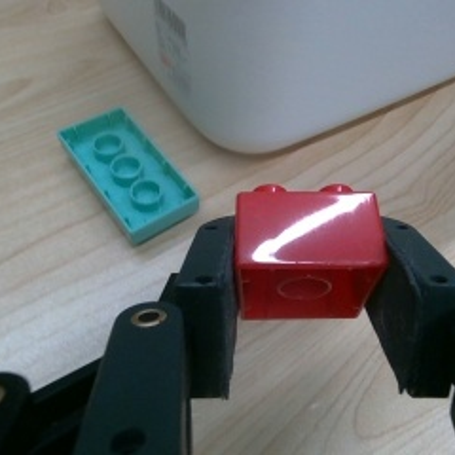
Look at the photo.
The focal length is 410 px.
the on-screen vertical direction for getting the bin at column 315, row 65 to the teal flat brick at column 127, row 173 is down
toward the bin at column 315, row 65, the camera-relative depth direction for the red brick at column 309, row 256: farther
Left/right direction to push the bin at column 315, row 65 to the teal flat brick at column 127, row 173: left.
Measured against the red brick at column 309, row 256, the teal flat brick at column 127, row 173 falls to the left in the image.
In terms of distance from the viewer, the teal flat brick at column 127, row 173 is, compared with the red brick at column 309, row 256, farther.
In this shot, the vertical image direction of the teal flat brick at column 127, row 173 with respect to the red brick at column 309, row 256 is up.
